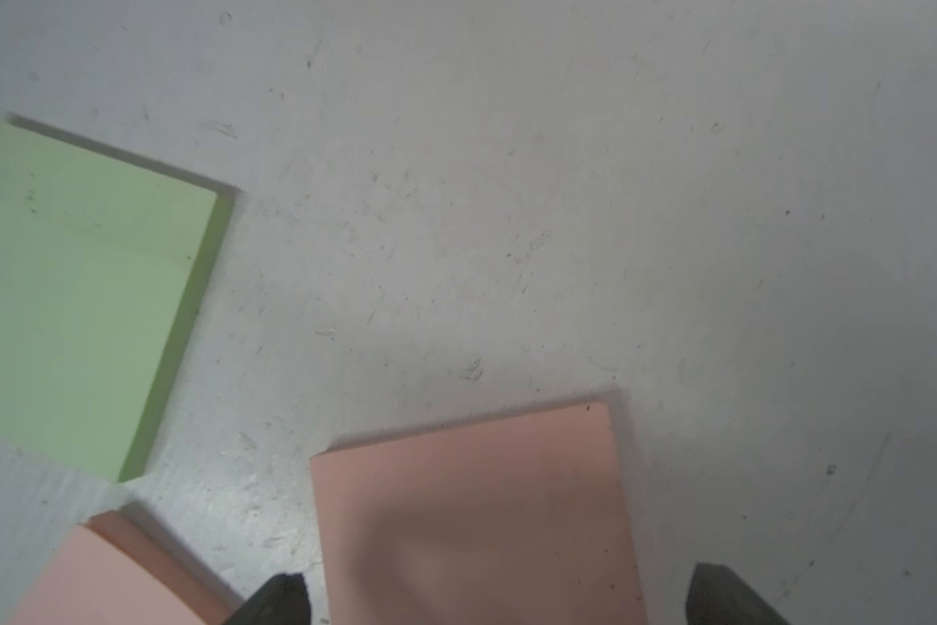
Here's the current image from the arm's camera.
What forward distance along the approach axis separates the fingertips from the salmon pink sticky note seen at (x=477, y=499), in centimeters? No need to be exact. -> Something like 2 centimeters.
